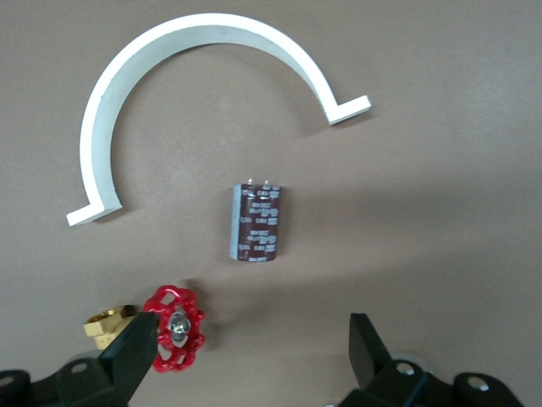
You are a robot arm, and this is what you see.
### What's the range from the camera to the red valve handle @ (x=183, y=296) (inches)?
8.2 in, roughly.

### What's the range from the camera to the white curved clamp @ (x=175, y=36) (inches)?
7.8 in, roughly.

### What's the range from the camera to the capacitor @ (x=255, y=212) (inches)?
7.6 in, roughly.

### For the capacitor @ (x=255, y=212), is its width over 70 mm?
no

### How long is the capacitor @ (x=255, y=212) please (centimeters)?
Probably 4.5 cm.

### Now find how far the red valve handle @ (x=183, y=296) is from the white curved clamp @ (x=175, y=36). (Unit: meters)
About 0.161 m.

